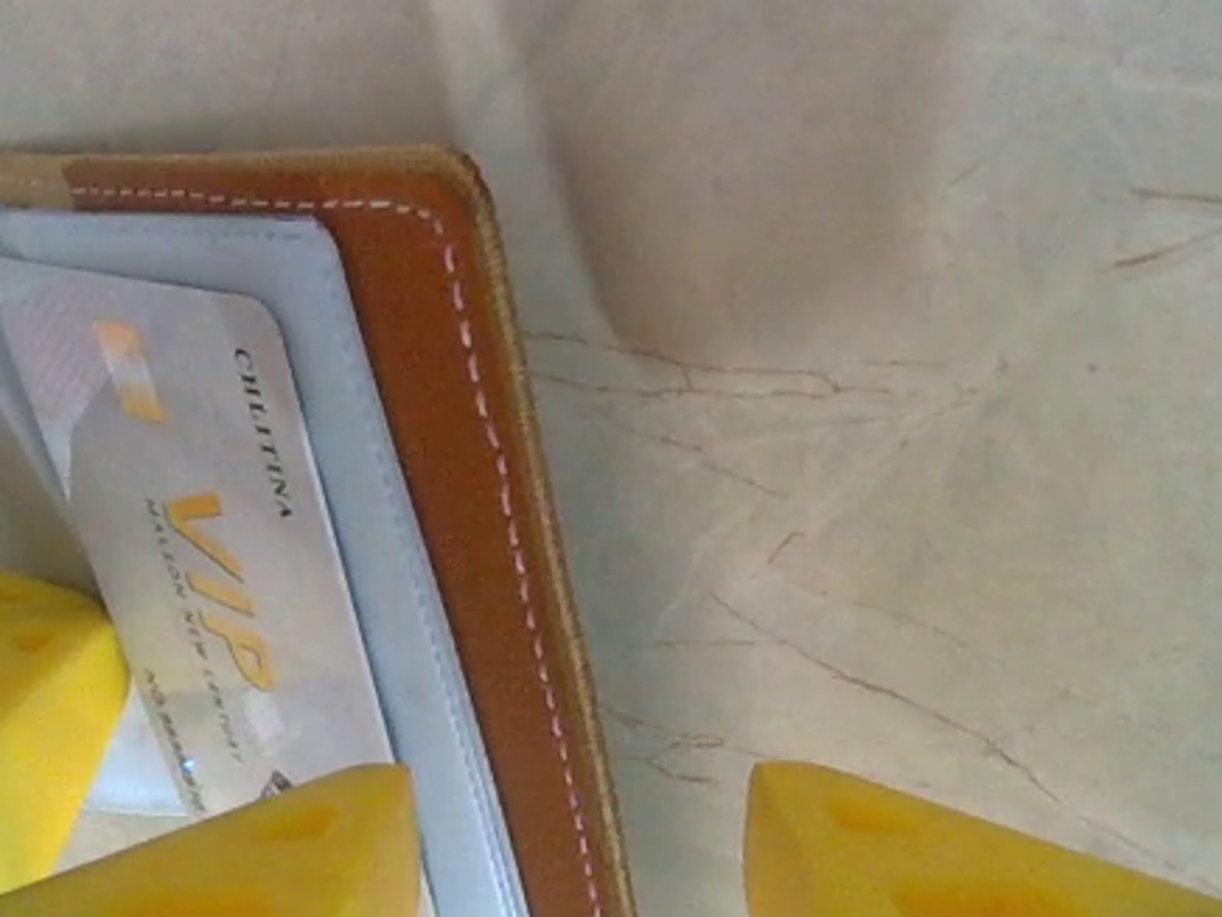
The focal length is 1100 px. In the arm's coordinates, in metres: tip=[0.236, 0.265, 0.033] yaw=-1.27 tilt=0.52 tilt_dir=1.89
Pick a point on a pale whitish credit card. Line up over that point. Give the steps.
Pale whitish credit card: at (161, 385)
Spot straight below the gripper: (690, 664)
Gap right in the image ≈ -0.053 m
Gap up in the image ≈ 0.025 m
Image right, in the arm's axes = (cos(yaw), sin(yaw)) = (cos(-1.27), sin(-1.27)) = (0.296, -0.955)
Image up, in the arm's axes = (-sin(yaw), cos(yaw)) = (0.955, 0.296)
Move = gap right · image right + gap up · image up = -0.053 · (0.296, -0.955) + 0.025 · (0.955, 0.296) = (0.008, 0.058) m
Target = tip + move = (0.236, 0.265) + (0.008, 0.058) = (0.244, 0.323) m
Length of the move = √(0.008² + 0.058²) = 0.059 m
Lined up already (within 0.02 m)? 0.059 ≥ 0.02, so no
